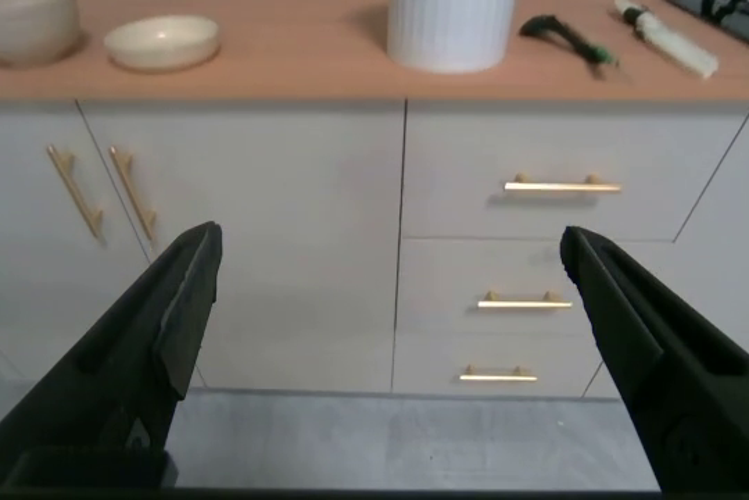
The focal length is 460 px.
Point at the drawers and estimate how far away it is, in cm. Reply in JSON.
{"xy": [544, 153], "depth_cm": 53.5}
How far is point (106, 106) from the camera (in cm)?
50.6
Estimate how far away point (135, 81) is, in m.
0.476
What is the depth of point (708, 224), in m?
0.608
